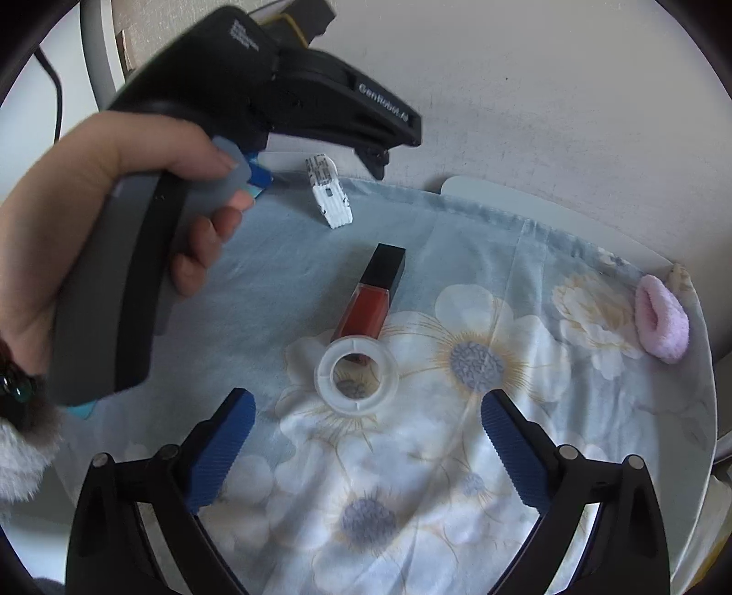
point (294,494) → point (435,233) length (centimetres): 20.4
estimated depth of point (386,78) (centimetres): 17.1
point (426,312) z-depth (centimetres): 17.3
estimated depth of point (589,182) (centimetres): 16.9
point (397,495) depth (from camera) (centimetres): 11.2
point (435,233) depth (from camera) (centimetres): 21.6
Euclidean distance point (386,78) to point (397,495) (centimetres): 28.0
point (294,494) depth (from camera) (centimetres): 11.3
